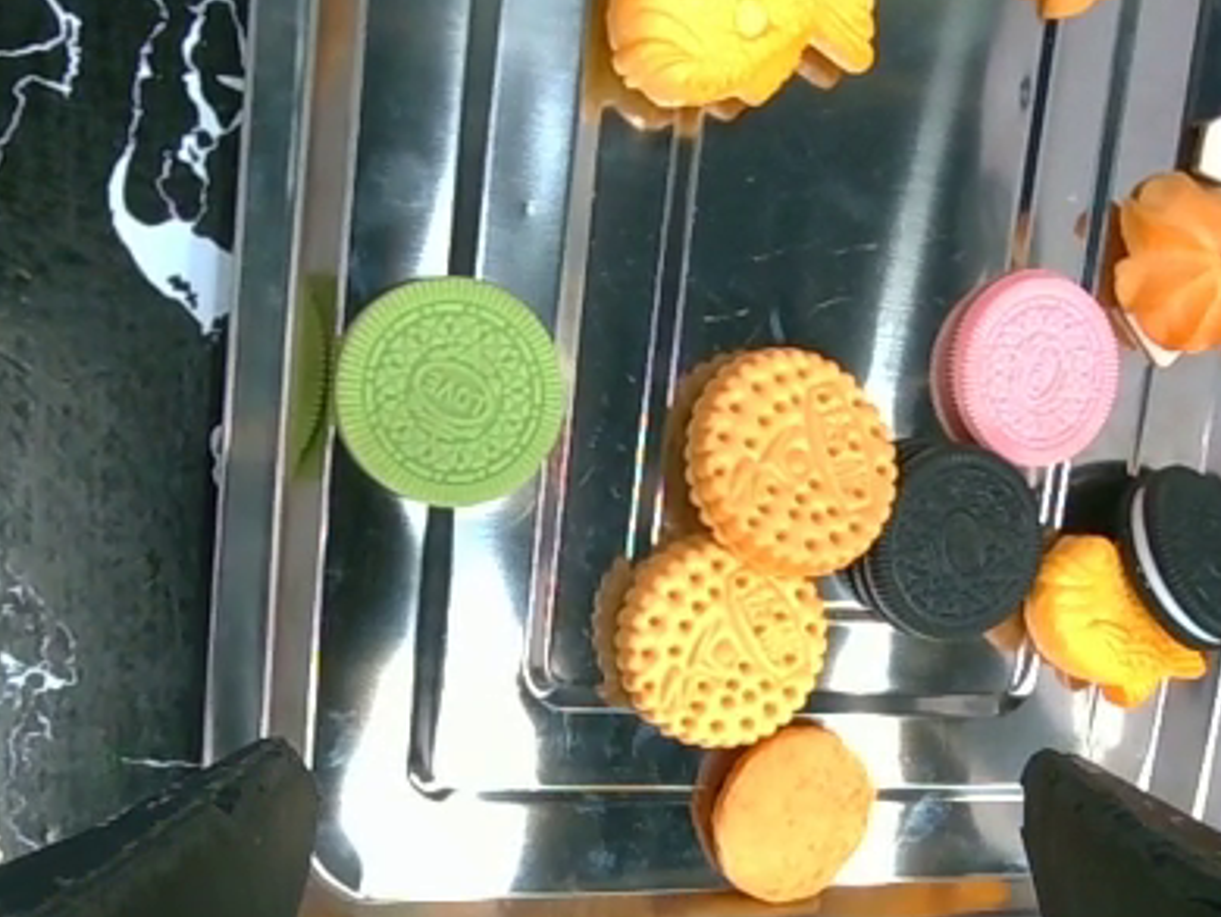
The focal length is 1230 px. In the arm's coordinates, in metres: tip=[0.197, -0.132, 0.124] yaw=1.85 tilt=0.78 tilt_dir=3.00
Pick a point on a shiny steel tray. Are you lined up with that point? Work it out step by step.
Shiny steel tray: at (508, 849)
Where the gripper would land, going straight down: (475, 615)
Offset right in the image ≈ 0.006 m
Offset up in the image ≈ -0.053 m
Image right, in the arm's axes = (cos(yaw), sin(yaw)) = (cos(1.85), sin(1.85)) = (-0.276, 0.961)
Image up, in the arm's axes = (-sin(yaw), cos(yaw)) = (-0.961, -0.276)
Move = offset right × image right + offset up × image up = 0.006 × (-0.276, 0.961) + (-0.053) × (-0.961, -0.276) = (0.049, 0.020) m
Target = tip + move = (0.197, -0.132) + (0.049, 0.020) = (0.246, -0.112) m
Distance to move = √(0.049² + 0.020²) = 0.053 m
Lined up (within 0.02 m)? 0.053 ≥ 0.02, so no
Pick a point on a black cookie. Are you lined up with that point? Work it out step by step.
Black cookie: at (1181, 536)
Where the gripper would land, going straight down: (475, 615)
Offset right in the image ≈ 0.163 m
Offset up in the image ≈ 0.014 m
Image right, in the arm's axes = (cos(yaw), sin(yaw)) = (cos(1.85), sin(1.85)) = (-0.276, 0.961)
Image up, in the arm's axes = (-sin(yaw), cos(yaw)) = (-0.961, -0.276)
Move = offset right × image right + offset up × image up = 0.163 × (-0.276, 0.961) + 0.014 × (-0.961, -0.276) = (-0.058, 0.153) m
Target = tip + move = (0.197, -0.132) + (-0.058, 0.153) = (0.139, 0.021) m
Distance to move = √((-0.058)² + 0.153²) = 0.164 m
Lined up (within 0.02 m)? 0.164 ≥ 0.02, so no
